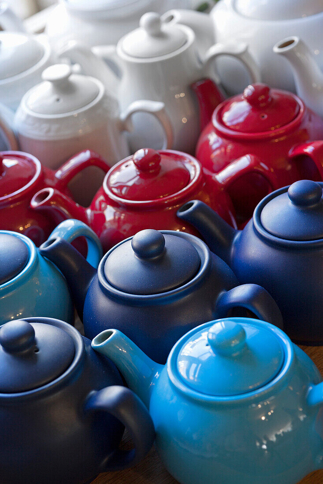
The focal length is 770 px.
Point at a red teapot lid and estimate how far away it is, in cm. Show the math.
Position in the image: (150, 176)
Edges: (104, 185), (198, 165)
Size in pixels = √((198 − 104)² + (185 − 165)²) = 96 px
True size ≈ 9.4 cm
Distance from the camera = focal length × true size / size in pixels = 770 × 9.4 / 96 = 75.4 cm
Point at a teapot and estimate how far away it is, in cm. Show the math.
Position in the image: (154, 289)
Edges: (42, 254), (273, 300)
Size in pixels = √((273 − 42)² + (300 − 254)²) = 236 px
True size ≈ 19.6 cm
Distance from the camera = focal length × true size / size in pixels = 770 × 19.6 / 236 = 63.9 cm
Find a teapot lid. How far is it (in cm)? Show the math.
Position in the image: (230, 357)
Edges: (177, 367), (283, 347)
Size in pixels = √((283 − 177)² + (367 − 347)²) = 108 px
True size ≈ 8.0 cm
Distance from the camera = focal length × true size / size in pixels = 770 × 8.0 / 108 = 57.0 cm
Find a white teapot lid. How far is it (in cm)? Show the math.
Position in the image: (61, 91)
Edges: (24, 100), (99, 83)
Size in pixels = √((99 − 24)² + (100 − 83)²) = 77 px
True size ≈ 8.7 cm
Distance from the camera = focal length × true size / size in pixels = 770 × 8.7 / 77 = 87.0 cm
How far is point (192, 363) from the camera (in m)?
0.582
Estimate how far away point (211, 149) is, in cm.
84.3
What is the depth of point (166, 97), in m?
0.923
